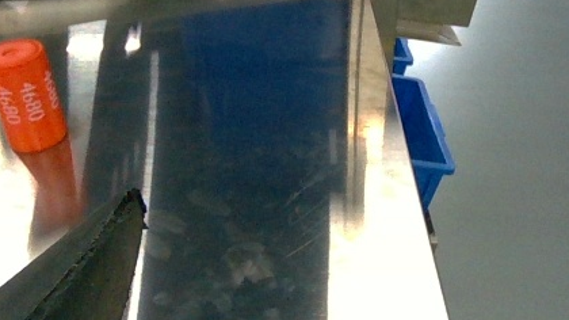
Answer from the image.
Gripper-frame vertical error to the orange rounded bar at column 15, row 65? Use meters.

0.124 m down.

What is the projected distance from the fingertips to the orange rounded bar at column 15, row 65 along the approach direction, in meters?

About 0.280 m.

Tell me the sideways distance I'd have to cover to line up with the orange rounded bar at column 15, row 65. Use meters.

0.237 m left.

